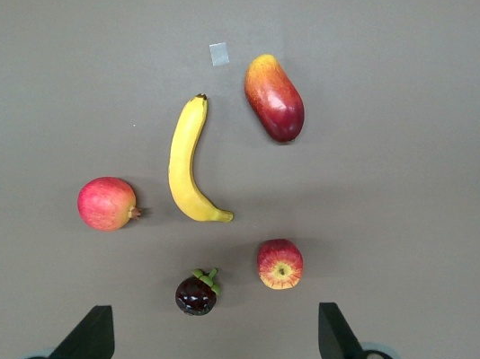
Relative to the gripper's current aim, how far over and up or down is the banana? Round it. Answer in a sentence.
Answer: Pointing the fingers straight at the banana calls for a shift of 6 cm left and 1 cm up.
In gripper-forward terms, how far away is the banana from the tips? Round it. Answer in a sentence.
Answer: In the gripper's forward direction, the gap from the tips to the banana measures 34 cm.
